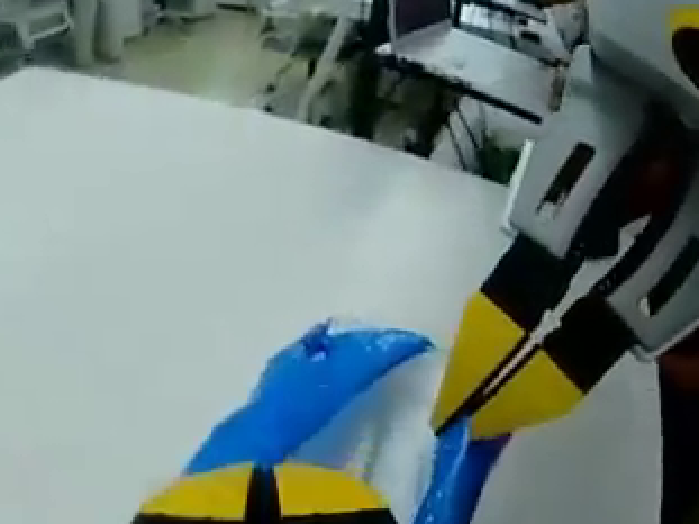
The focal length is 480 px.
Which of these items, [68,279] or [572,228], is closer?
[572,228]

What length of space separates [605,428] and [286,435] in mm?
329

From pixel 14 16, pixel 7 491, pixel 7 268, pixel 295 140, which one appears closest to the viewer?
pixel 7 491

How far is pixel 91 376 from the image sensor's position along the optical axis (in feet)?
1.001

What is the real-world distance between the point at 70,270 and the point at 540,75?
2.645ft

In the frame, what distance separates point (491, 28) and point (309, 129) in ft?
4.128

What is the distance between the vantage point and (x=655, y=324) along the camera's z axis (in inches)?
4.58

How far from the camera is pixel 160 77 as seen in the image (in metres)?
2.852

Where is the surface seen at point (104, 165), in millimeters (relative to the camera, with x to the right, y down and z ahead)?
(-301, -121, 524)

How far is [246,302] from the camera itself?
392 mm

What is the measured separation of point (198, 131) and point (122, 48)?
3.328 metres

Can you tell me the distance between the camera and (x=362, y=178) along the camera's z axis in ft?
1.897

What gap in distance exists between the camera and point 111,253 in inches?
16.05

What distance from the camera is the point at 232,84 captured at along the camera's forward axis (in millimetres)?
2839

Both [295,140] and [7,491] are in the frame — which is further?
[295,140]

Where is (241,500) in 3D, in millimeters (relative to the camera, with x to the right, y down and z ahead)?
(-20, 47, 83)

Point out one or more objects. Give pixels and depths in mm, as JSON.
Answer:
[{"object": "white table", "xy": [23, 302], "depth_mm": 340}]

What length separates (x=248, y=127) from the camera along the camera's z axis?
0.648 m
